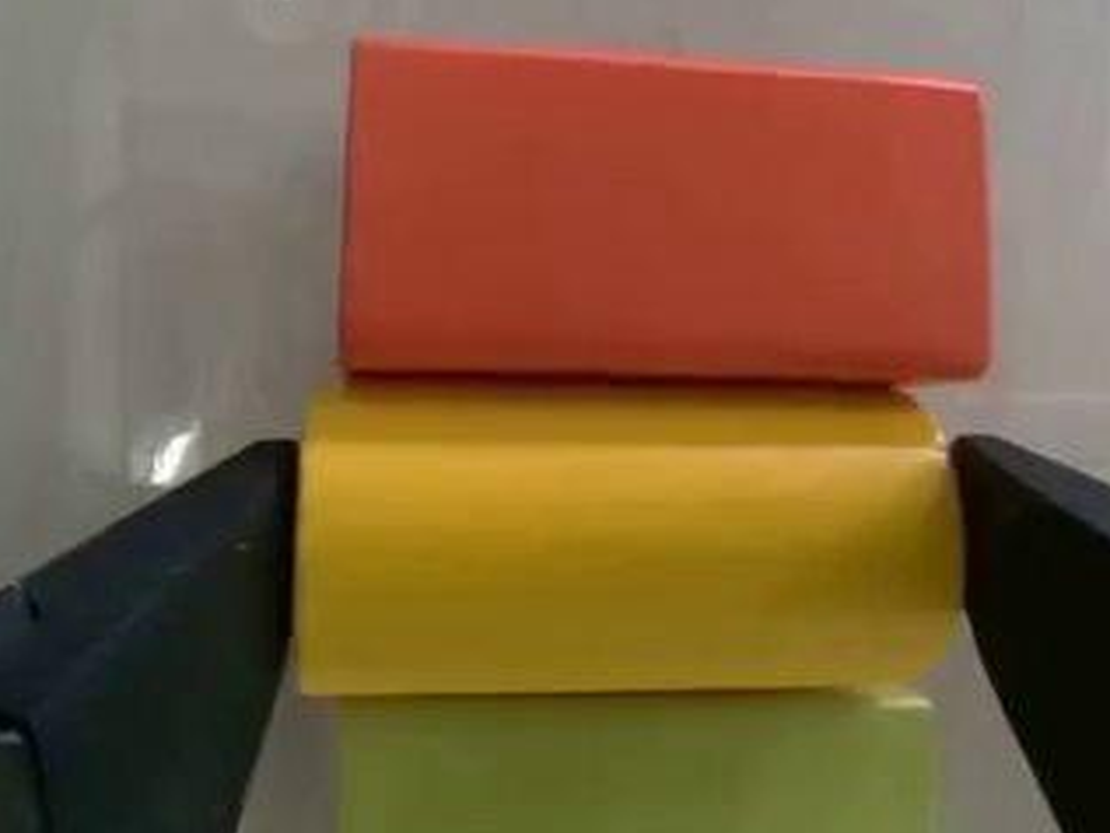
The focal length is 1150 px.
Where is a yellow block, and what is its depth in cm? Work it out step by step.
Position in the image: (621, 589)
Endpoints: (299, 540), (957, 540)
Size in pixels = 957 - 299 = 658 px
Real size ≈ 5.7 cm
Depth = focal length · real size / size in pixels = 1150 · 5.7 / 658 = 10.0 cm
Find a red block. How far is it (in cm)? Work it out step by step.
Position in the image: (667, 208)
Endpoints: (345, 207), (989, 219)
Size in pixels = √((989 - 345)² + (219 - 207)²) = 644 px
Real size ≈ 5.7 cm
Depth = focal length · real size / size in pixels = 1150 · 5.7 / 644 = 10.2 cm
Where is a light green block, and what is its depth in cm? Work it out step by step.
Position in the image: (621, 824)
Endpoints: (337, 817), (936, 817)
Size in pixels = 936 - 337 = 599 px
Real size ≈ 5.5 cm
Depth = focal length · real size / size in pixels = 1150 · 5.5 / 599 = 10.6 cm
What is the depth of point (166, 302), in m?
0.120
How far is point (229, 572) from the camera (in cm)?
8.4
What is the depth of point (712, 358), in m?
0.099
